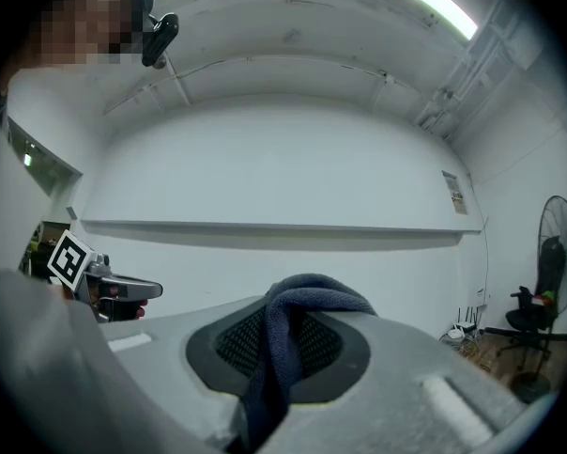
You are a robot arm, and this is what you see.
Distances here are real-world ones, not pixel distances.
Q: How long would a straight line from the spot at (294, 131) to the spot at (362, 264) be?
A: That's roughly 126.2 centimetres.
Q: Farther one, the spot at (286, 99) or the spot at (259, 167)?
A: The spot at (286, 99) is further away.
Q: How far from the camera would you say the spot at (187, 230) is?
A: It's 101.9 centimetres away.
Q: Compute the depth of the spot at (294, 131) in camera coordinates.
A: Roughly 112.7 centimetres from the viewpoint.
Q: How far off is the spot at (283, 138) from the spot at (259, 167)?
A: About 36.6 centimetres.
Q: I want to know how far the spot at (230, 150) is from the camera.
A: Somewhere near 105.6 centimetres.
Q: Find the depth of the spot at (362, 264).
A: Roughly 98.5 centimetres from the viewpoint.
